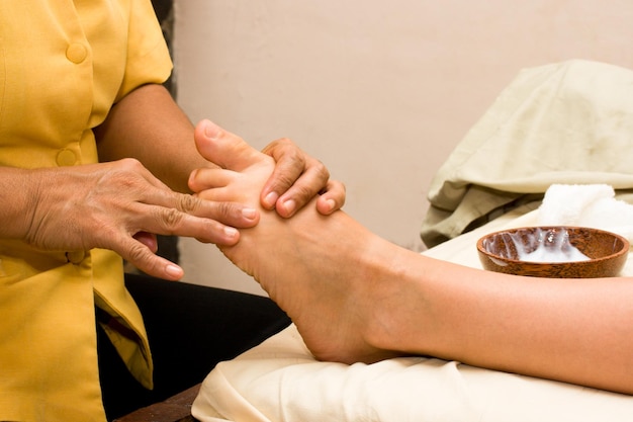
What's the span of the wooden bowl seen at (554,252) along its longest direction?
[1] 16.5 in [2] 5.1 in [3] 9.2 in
2
